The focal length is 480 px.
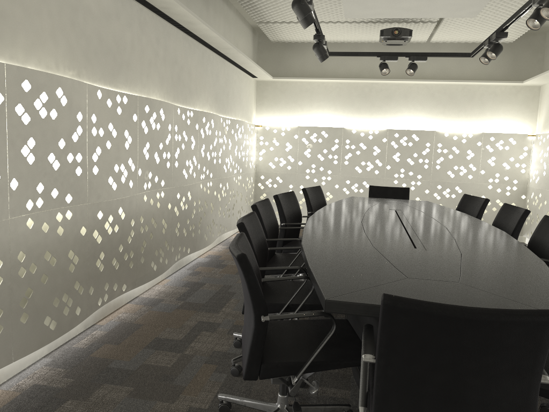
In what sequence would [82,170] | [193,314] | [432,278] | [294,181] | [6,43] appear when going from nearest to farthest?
[432,278]
[6,43]
[82,170]
[193,314]
[294,181]

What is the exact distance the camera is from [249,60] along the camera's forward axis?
5131 millimetres

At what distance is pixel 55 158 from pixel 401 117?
5017mm

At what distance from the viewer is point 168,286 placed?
3.70 meters

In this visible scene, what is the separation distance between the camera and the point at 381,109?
6.43m

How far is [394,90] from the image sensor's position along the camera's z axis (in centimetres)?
637

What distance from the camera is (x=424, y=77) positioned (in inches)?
247

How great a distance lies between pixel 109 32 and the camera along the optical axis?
285cm

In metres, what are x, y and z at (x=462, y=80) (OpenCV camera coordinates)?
(2.37, -1.58, 5.98)

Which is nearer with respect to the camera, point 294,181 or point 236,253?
point 236,253

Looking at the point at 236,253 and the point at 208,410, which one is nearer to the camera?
the point at 236,253

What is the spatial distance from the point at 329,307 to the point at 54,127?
164 centimetres

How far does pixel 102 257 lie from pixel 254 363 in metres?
1.65

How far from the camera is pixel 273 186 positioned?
21.9ft

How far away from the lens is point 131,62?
3131 millimetres

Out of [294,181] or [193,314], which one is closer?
[193,314]

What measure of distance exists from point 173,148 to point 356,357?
255 cm

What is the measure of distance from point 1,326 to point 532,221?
5.77 m

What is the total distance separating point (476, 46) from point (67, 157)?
5.47m

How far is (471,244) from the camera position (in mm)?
2465

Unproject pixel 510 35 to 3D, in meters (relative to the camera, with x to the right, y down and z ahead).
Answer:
(2.71, -1.95, 5.46)

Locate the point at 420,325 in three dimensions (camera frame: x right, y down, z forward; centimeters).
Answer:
(36, 30, 119)

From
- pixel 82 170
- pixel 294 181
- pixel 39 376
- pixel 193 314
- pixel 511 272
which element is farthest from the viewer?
pixel 294 181
